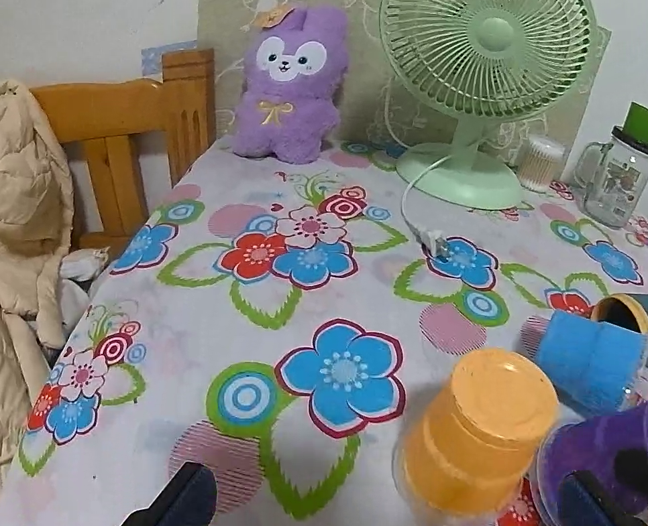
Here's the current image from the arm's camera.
Q: Straight-line distance, pixel (455, 372) to the orange cup at (477, 430) in millimetres? Leave out the unit.
A: 29
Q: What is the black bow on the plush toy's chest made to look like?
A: The bow on the plush toy's chest is gold-yellow, not black, and it looks like a tied ribbon.
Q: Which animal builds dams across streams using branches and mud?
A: Beavers build dams across streams using branches and mud.
Q: Guess how far the green fan at (483, 55) is from the lens. Give it in millimetres. Leave out the unit.
A: 335
Q: What is the direct line distance between pixel (200, 279) and the green fan at (483, 55) in millimetres? Leave out the unit.
A: 325
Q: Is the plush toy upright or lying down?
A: Upright
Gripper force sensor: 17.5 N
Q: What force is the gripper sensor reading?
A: 17.5 N
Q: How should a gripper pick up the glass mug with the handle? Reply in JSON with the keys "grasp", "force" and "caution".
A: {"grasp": "by the handle or around the body", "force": "gentle but firm", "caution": "keep it upright and avoid knocking it, as glass can break"}
